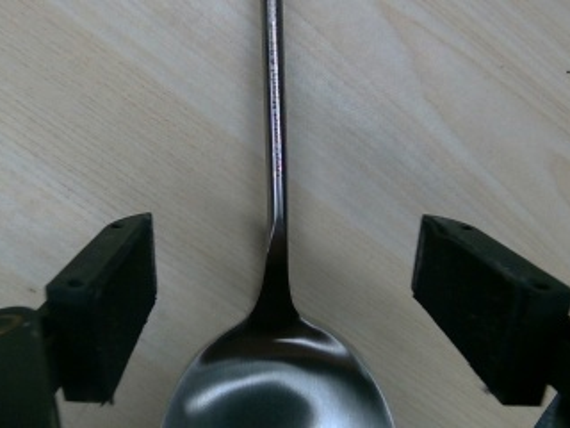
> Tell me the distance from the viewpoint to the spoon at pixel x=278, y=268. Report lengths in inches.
5in
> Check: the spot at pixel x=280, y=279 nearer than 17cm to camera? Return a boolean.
true
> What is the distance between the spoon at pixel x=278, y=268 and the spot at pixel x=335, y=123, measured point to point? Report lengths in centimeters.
6cm
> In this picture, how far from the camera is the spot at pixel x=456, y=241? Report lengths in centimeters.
9cm
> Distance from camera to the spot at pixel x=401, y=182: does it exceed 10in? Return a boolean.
false
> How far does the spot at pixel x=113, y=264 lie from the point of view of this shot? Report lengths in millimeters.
71mm
